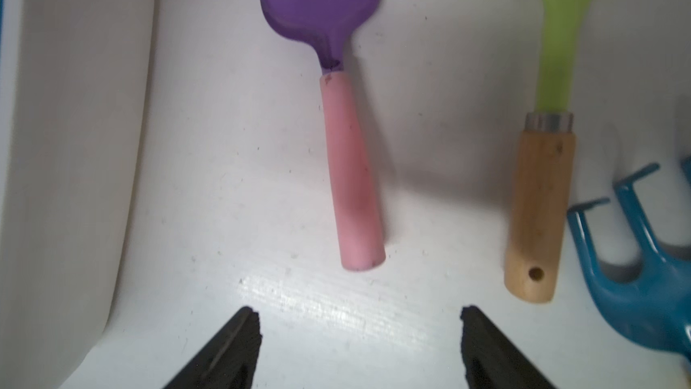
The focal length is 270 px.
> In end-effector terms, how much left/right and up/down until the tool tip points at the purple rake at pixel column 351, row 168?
2 millimeters to the left, 21 millimeters up.
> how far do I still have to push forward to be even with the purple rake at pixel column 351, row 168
68 millimeters.
